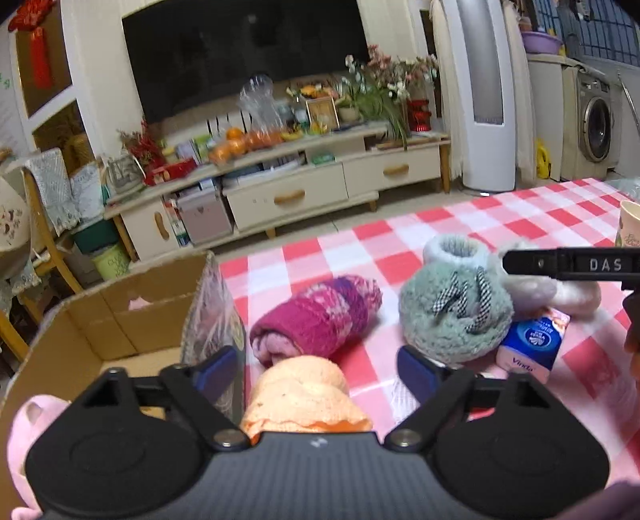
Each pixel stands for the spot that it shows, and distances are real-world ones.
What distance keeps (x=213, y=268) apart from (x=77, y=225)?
1502 mm

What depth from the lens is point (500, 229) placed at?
1.188ft

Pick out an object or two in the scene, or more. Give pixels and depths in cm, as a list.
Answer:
- red-and-white checked tablecloth (472,224): 38.5 cm

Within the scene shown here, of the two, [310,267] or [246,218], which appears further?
[246,218]

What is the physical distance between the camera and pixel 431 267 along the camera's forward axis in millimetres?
229

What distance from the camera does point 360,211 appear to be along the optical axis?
4.702ft

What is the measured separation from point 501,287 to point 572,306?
0.324 feet

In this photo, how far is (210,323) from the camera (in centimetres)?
18.8

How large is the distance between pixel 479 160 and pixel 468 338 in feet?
4.64

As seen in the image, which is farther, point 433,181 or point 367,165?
point 433,181

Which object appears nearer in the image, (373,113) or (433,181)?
(373,113)

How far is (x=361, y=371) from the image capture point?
23.6cm

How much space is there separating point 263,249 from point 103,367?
3.492ft

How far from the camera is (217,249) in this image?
1409 millimetres

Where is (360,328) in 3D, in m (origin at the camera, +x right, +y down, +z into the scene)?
(0.035, 0.041, 0.250)

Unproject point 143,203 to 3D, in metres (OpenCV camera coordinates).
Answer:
(-0.771, -0.338, 1.128)

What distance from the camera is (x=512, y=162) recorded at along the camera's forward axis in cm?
119.8

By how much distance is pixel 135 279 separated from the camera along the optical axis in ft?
0.82
